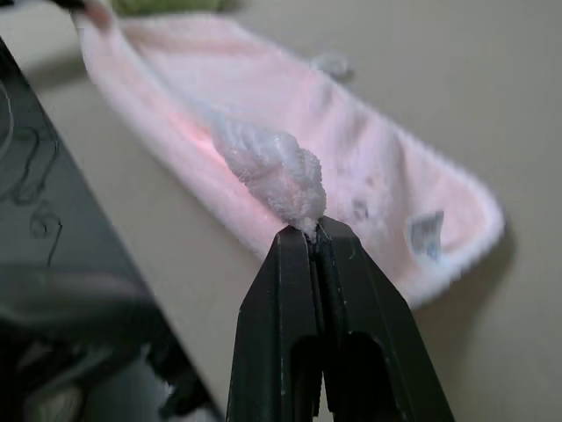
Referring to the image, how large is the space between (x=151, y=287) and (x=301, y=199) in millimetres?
155

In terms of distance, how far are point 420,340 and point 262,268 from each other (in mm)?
33

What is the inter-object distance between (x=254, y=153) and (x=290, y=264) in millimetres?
38

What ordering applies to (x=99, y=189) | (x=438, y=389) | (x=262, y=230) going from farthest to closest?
(x=99, y=189)
(x=262, y=230)
(x=438, y=389)

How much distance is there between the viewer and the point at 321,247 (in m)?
0.079

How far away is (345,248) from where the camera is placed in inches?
2.92

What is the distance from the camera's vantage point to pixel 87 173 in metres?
0.286

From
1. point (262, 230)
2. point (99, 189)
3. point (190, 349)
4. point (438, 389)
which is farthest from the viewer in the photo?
point (99, 189)

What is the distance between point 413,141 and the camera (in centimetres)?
24.0

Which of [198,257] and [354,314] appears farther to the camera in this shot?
[198,257]

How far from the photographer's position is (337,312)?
63 mm

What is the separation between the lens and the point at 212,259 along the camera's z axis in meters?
0.215

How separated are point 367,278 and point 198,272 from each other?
16.0 cm

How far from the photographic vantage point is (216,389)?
16.9cm

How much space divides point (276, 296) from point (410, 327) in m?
0.025

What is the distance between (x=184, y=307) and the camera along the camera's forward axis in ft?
0.653

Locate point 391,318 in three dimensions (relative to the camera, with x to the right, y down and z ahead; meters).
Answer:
(0.021, 0.019, 0.062)

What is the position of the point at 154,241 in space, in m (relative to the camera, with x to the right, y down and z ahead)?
(-0.081, 0.021, 0.231)

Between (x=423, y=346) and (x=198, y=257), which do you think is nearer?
(x=423, y=346)

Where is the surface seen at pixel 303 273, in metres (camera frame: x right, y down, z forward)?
(0.005, 0.013, 0.069)

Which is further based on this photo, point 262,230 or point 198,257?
point 198,257

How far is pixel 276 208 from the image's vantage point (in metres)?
0.094
